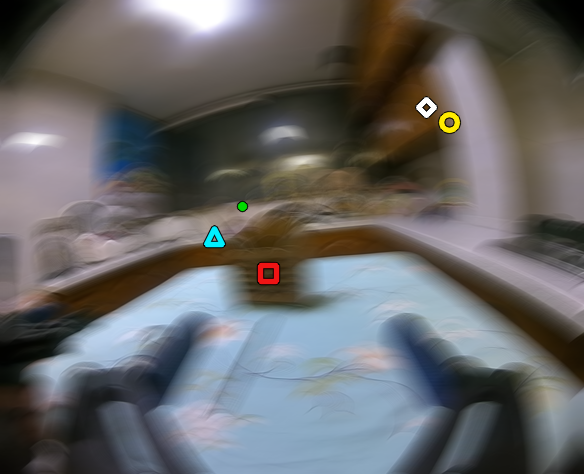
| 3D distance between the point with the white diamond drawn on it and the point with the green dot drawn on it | 66.8 inches |
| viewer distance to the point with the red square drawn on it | 16.4 inches |
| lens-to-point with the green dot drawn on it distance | 79.7 inches |
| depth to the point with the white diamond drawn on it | 31.4 inches |
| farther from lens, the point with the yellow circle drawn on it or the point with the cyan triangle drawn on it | the point with the cyan triangle drawn on it |
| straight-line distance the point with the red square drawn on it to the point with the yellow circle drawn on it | 40.1 inches |
